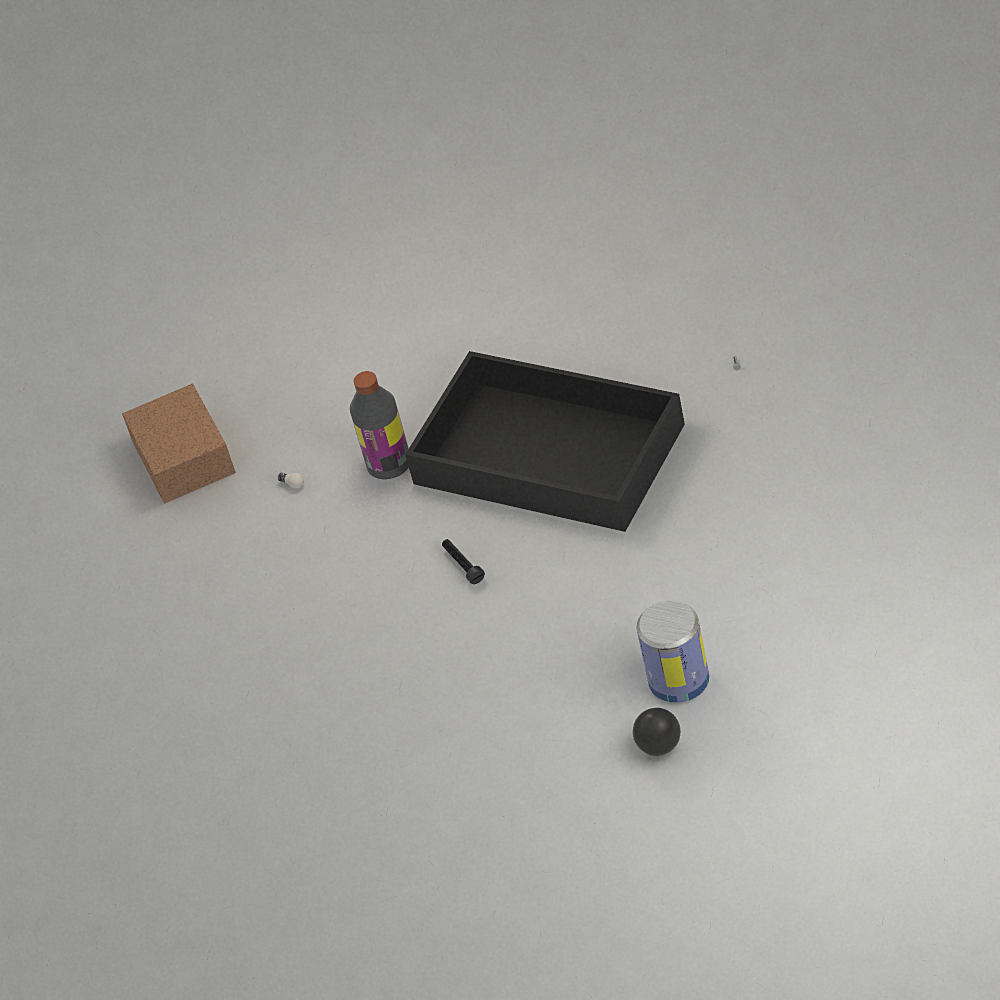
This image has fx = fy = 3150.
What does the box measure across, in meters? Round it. around 0.1 meters
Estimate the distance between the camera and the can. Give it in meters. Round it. around 3.7 meters
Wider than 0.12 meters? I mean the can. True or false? false
